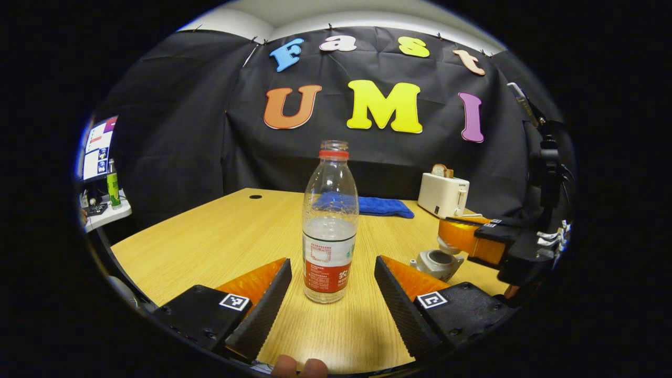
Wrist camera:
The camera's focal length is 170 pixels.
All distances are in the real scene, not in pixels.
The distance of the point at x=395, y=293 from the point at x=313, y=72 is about 100.1cm.
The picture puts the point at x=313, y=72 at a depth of 66.7cm.
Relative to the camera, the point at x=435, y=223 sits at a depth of 45.2cm.
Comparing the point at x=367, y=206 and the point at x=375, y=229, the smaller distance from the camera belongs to the point at x=375, y=229.
